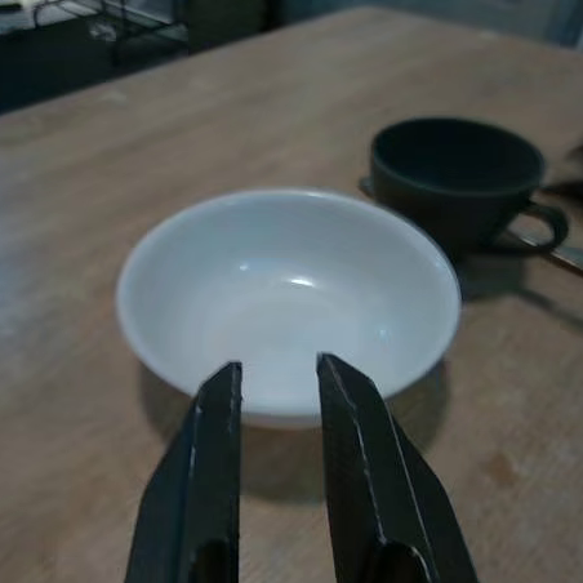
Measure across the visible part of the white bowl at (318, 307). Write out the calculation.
True span ≈ 15.0 cm
Opposite edges: (118, 307), (459, 307)
Apparent span = 459 − 118 = 341 px
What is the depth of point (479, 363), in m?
0.27
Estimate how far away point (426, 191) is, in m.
0.28
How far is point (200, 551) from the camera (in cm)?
6.4
